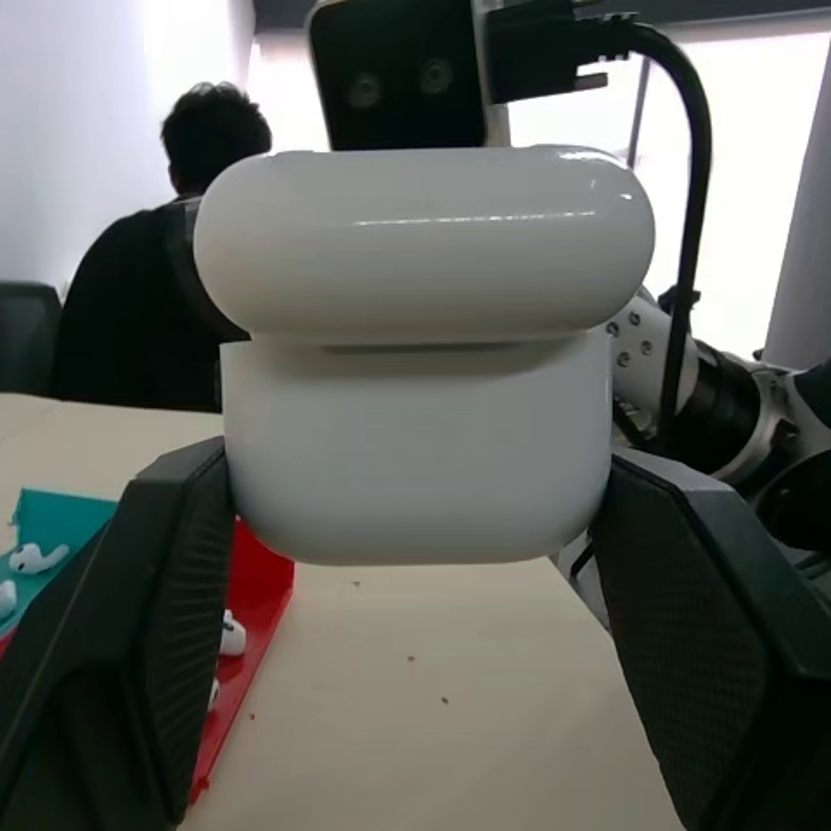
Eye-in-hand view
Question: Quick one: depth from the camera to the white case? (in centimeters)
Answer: 8.4

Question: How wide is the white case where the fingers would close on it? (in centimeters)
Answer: 5.0

